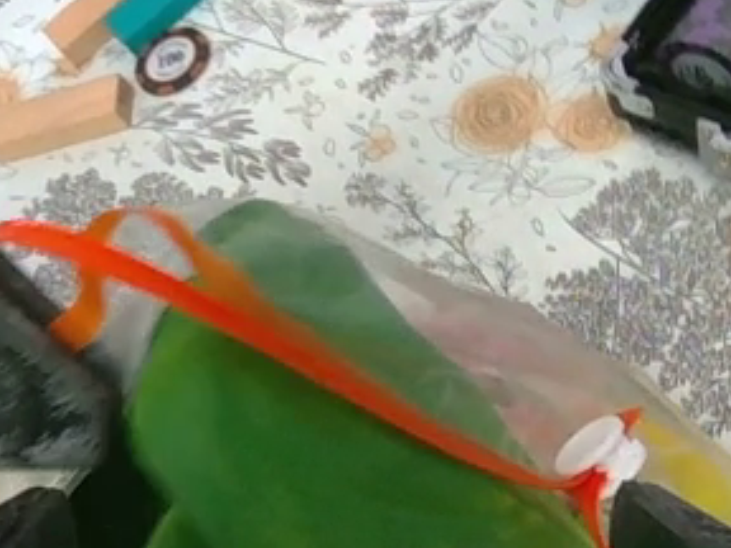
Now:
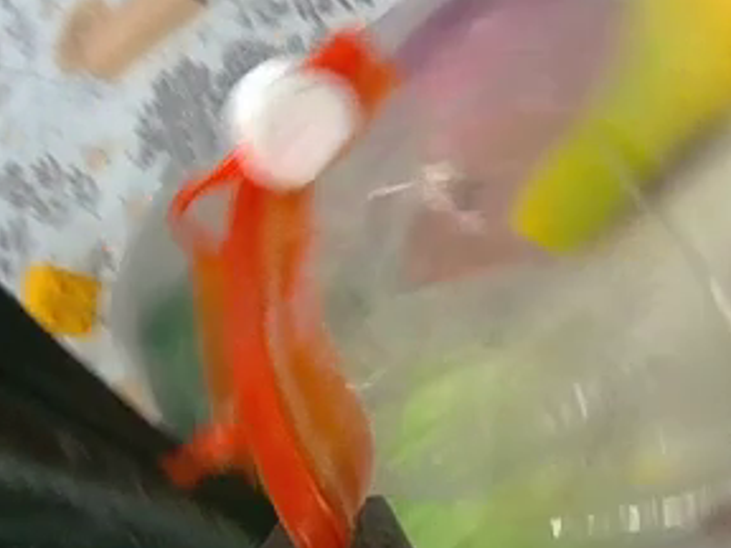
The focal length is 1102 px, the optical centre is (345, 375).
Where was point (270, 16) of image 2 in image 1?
[195, 161]
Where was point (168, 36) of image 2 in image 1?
[81, 144]
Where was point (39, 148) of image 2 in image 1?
out of view
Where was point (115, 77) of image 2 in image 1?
[11, 162]
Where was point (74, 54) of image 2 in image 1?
out of view
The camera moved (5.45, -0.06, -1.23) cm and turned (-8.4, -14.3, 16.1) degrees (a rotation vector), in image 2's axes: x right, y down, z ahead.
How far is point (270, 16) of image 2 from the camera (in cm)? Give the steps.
Same point in image 1: (195, 161)
Lens distortion: small
With the camera's turn undone = (195, 161) rotated by (8.4, 14.3, -16.1) degrees = (389, 5)
Shift in x = 389 - 270 = 119 px
Pixels from centre = 389 - 345 = 44 px
Depth = (focal length * move right - pixels from centre * move ahead) / shift = (1102 * 5.45 - 44 * (-1.23)) / 119 = (6005.9 - (-54.12)) / 119 = 6060.02 / 119 = 50.9 cm
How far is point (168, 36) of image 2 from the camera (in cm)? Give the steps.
Same point in image 1: (81, 144)
Lens distortion: small
With the camera's turn undone = (81, 144) rotated by (8.4, 14.3, -16.1) degrees = (277, 27)
Shift in x = 277 - 168 = 109 px
Pixels from centre = 277 - 345 = -68 px
Depth = (focal length * move right - pixels from centre * move ahead) / shift = (1102 * 5.45 - (-68) * (-1.23)) / 109 = (6005.9 - 83.64) / 109 = 5922.26 / 109 = 54.3 cm
